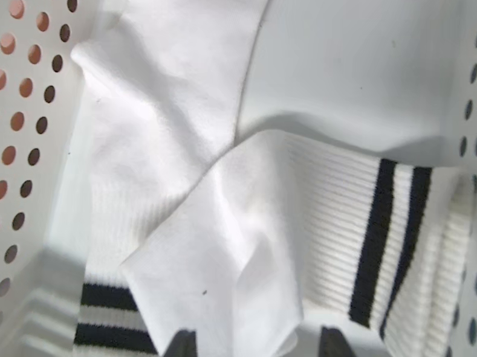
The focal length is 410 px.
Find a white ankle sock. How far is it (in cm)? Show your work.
Location: (164, 66)
Edges: (92, 105), (233, 143)
Size in the image = √((233 − 92)² + (143 − 105)²) = 146 px
True size ≈ 7.9 cm
Distance = focal length × true size / size in the image = 410 × 7.9 / 146 = 22.2 cm
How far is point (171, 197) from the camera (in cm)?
20.6
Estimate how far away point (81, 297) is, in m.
0.206
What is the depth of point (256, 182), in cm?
19.0
